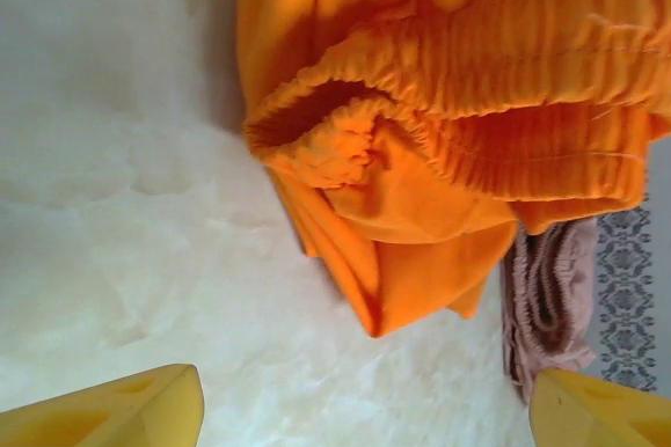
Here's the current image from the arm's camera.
how far the orange cloth at (444, 89) from gripper fingers
Around 9 cm, I'd say.

left shift needed to align gripper with the pink cloth at (547, 266)? Yes or no?
no

Tell me how far into the scene the pink cloth at (547, 266) sits, measured from the camera.
The pink cloth at (547, 266) sits about 41 cm away.

